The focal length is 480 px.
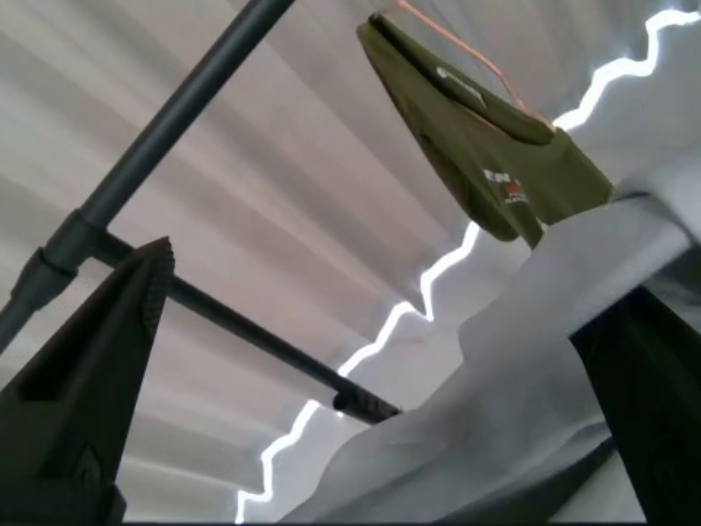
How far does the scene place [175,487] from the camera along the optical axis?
143.2cm

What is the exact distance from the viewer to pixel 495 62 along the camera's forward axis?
4.288 ft

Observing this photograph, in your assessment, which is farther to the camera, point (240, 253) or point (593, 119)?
point (593, 119)

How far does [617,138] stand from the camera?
1467 millimetres

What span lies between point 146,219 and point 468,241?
1000mm

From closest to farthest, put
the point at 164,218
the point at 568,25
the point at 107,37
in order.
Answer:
the point at 107,37
the point at 164,218
the point at 568,25

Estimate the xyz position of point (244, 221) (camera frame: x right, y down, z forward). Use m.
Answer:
(-0.271, -0.107, 1.204)

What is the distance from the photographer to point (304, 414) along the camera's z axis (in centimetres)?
161.3

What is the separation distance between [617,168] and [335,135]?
0.815 metres

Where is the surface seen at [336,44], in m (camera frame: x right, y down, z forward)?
(-0.032, -0.499, 1.083)

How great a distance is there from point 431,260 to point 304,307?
450mm

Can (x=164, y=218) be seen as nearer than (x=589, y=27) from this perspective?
Yes

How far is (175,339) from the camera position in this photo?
1216 millimetres

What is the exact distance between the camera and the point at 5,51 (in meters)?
0.794

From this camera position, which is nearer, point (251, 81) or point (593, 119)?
point (251, 81)

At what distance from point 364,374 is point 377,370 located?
4.7cm

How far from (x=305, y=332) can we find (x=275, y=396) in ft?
0.767

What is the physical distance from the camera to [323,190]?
4.158 ft

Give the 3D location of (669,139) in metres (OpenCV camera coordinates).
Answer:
(0.876, -0.340, 1.358)

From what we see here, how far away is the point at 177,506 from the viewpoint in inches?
57.26

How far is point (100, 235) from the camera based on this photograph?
378mm

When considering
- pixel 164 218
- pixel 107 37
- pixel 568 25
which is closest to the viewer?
pixel 107 37

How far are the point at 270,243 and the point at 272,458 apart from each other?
80.9cm
